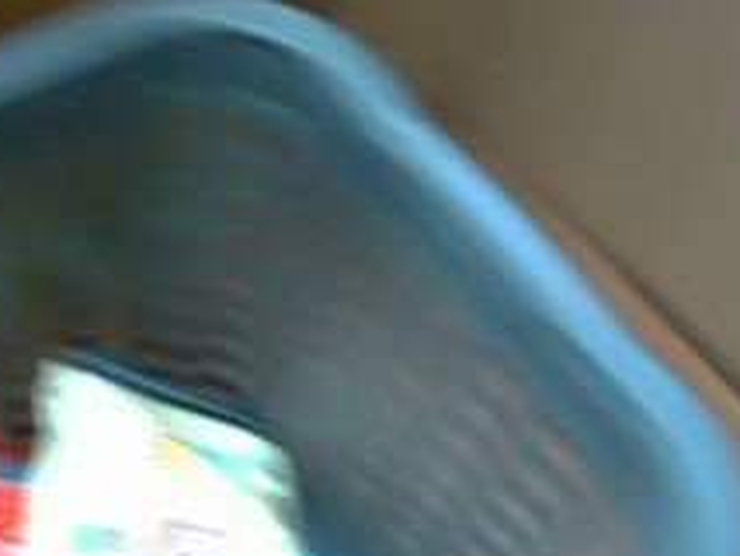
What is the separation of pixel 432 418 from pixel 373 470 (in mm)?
71

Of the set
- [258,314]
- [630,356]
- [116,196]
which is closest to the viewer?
[630,356]

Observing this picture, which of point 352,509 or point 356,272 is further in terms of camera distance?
point 352,509

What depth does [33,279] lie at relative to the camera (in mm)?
452

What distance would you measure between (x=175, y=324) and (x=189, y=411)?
0.042 metres

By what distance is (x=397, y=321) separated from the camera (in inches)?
17.45

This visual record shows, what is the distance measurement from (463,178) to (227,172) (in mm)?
108

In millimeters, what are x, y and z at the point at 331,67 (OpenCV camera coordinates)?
(-14, -74, 403)

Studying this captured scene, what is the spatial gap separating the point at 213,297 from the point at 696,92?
302 millimetres

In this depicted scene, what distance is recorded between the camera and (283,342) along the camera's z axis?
0.525 m

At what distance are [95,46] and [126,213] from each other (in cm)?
8.4

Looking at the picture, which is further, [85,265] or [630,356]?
[85,265]

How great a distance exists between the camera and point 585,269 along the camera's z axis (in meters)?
0.757

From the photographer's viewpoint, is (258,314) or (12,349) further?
(258,314)

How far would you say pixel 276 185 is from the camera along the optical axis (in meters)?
0.454

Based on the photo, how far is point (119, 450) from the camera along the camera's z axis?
1.561ft

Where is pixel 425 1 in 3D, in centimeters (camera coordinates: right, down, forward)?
(3.8, -19.3, 81.0)

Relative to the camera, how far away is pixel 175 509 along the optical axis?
0.482m

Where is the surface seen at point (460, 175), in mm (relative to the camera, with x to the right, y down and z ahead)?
(31, -35, 394)

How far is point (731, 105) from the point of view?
625 millimetres

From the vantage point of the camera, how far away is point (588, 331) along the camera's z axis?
14.45 inches

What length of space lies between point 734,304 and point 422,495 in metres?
0.296

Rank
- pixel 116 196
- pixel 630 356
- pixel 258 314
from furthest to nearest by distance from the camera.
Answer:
pixel 258 314 > pixel 116 196 > pixel 630 356
